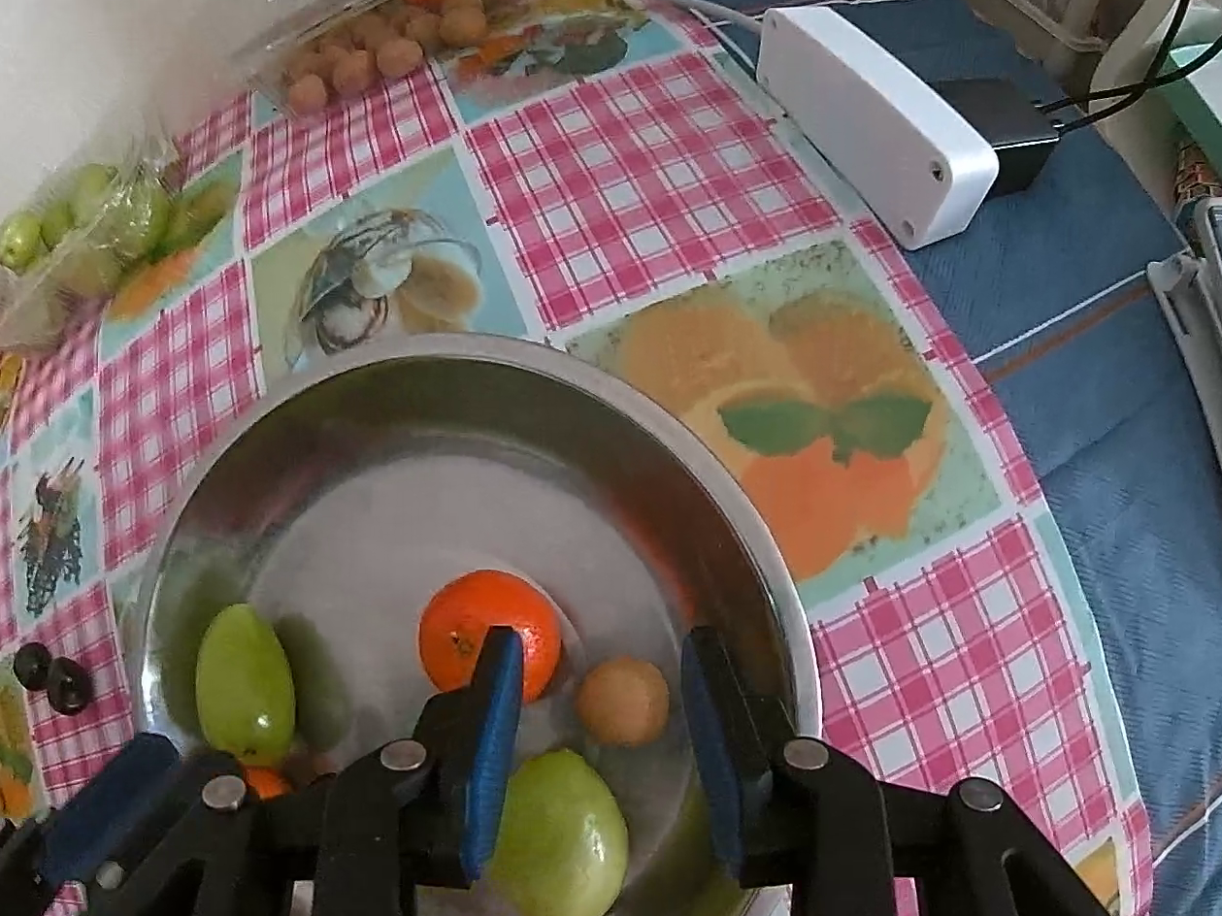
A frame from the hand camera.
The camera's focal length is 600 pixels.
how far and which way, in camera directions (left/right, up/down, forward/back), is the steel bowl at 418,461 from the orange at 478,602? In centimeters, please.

left: 3.0 cm, then up: 3.9 cm, then forward: 4.4 cm

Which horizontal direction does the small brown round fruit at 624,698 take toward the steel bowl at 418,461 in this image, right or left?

left

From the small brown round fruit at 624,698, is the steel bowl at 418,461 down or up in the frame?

up

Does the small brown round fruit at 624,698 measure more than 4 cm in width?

no

